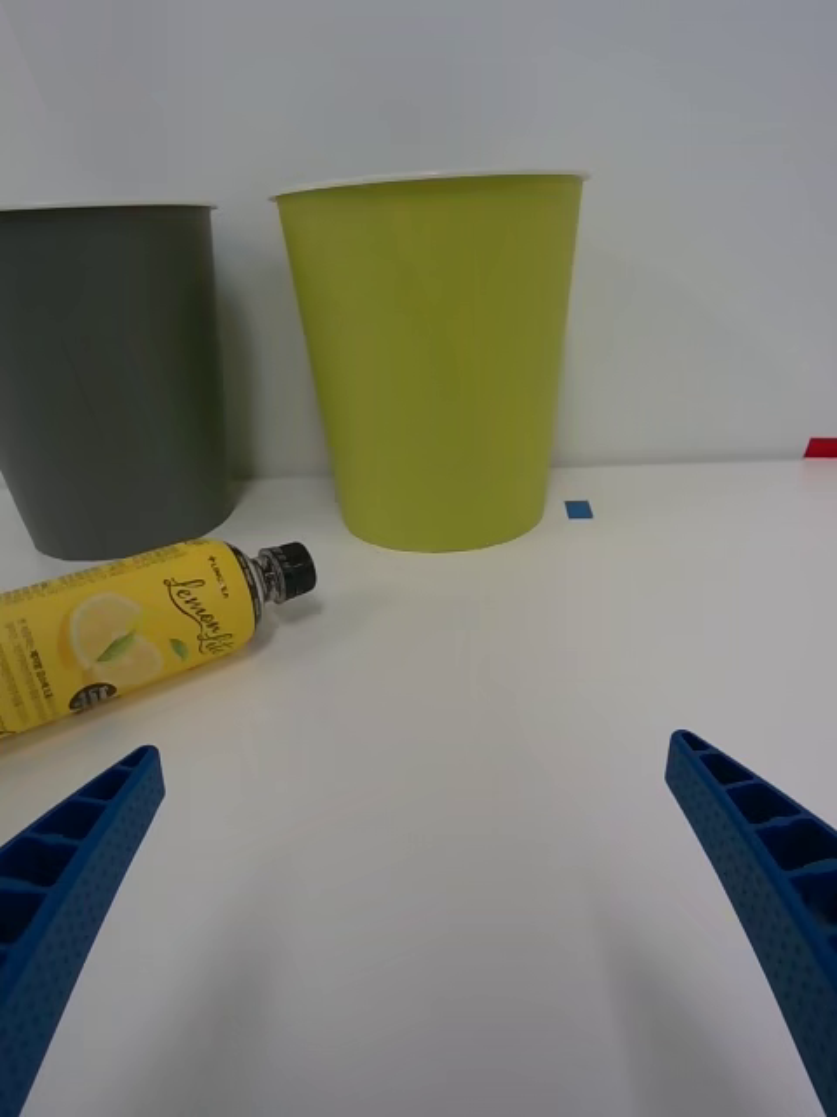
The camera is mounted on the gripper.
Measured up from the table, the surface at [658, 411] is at 48 millimetres.
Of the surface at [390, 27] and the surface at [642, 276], the surface at [642, 276] is lower.
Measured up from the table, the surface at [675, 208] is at 210 millimetres.
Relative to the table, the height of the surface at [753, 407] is 47 millimetres.
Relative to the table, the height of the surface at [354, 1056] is 0 millimetres.
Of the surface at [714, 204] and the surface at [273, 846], the surface at [273, 846] is lower.
